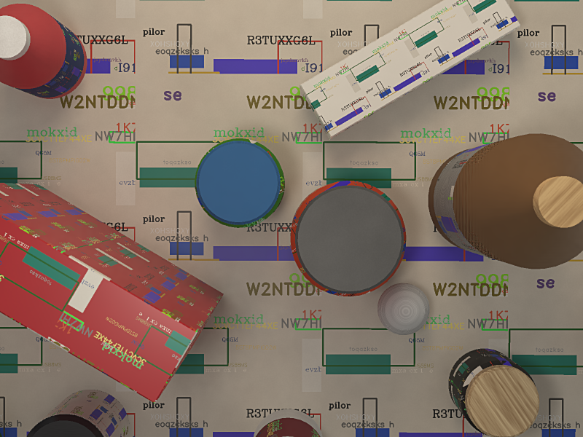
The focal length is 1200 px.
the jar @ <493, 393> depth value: 915 millimeters
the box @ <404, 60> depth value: 972 millimeters
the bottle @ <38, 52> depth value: 880 millimeters
